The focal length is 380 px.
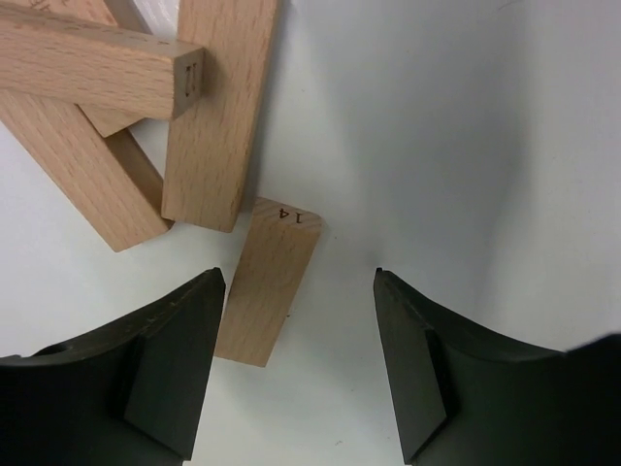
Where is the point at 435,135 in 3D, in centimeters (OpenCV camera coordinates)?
(4.0, -3.3, 12.6)

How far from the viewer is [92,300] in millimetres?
168

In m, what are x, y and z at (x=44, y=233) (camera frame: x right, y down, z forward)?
(-0.108, 0.000, 0.150)

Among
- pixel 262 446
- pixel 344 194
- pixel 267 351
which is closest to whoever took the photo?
pixel 344 194

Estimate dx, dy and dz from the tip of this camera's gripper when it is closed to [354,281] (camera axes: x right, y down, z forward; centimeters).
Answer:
(2.4, 0.1, 1.0)

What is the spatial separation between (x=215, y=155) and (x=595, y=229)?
0.465ft

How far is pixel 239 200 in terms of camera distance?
130 mm

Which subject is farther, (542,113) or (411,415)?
(542,113)

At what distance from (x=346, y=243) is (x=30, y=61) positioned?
4.28 inches

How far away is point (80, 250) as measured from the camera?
154 millimetres

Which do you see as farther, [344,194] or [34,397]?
[344,194]

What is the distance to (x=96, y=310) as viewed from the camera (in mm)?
171

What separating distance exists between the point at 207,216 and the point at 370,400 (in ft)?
0.446

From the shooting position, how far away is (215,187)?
0.125 m

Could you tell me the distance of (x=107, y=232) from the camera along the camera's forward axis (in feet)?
0.440

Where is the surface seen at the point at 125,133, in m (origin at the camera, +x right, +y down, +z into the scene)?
(-0.063, -0.033, 0.126)

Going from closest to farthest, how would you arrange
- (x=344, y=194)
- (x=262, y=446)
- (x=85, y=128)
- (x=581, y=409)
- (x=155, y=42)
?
(x=581, y=409) → (x=155, y=42) → (x=85, y=128) → (x=344, y=194) → (x=262, y=446)

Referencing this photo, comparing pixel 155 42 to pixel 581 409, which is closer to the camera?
pixel 581 409

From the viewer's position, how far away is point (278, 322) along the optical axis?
15.5 centimetres

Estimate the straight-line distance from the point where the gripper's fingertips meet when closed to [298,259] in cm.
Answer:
1.4

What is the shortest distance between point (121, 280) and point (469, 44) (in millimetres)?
157

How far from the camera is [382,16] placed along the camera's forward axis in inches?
4.25

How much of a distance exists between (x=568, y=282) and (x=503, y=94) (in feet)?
0.290

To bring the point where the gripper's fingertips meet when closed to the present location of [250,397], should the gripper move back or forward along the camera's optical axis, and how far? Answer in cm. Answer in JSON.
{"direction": "forward", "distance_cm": 5.3}

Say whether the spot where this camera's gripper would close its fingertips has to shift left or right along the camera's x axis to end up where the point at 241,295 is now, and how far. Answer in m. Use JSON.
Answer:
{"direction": "left", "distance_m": 0.022}

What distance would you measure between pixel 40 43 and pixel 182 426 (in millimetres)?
101

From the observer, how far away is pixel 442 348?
0.249 ft
